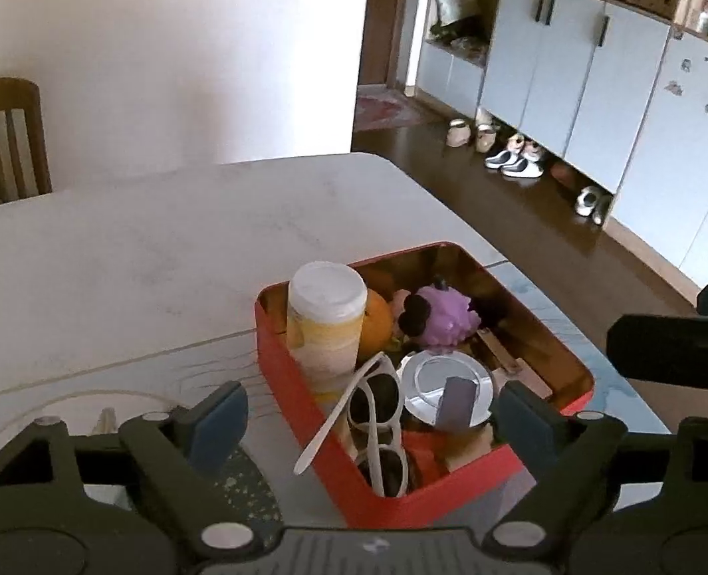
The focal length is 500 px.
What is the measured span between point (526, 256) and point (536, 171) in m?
0.716

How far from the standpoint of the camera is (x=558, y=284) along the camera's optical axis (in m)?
1.733

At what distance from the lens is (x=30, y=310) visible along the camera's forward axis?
1.262 ft

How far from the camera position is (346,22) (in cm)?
118.8

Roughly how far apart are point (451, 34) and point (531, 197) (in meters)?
1.234

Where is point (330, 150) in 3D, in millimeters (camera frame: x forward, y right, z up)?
(1429, -72, 401)

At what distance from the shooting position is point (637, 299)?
1704 millimetres

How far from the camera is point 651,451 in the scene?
8.0 centimetres

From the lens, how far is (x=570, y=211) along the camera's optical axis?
215.5cm

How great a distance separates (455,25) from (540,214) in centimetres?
141.5

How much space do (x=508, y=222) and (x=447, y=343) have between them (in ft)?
5.831

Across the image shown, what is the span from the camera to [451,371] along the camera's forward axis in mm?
348

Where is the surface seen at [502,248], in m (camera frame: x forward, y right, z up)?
(1.876, 0.575, 0.151)

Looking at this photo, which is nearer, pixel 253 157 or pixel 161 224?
pixel 161 224

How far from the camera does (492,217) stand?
6.707 ft

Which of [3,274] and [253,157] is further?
[253,157]

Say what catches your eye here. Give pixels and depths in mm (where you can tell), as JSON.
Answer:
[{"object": "white-capped yellow bottle", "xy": [326, 323], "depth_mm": 273}, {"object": "orange", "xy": [375, 326]}, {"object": "white marble-look table", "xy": [80, 252], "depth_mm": 450}, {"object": "silvery lid", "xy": [449, 382], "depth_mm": 318}, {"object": "purple spiky toy", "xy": [441, 319], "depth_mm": 361}, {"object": "red tin box", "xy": [306, 398], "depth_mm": 288}]

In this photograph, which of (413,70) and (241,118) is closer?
(241,118)
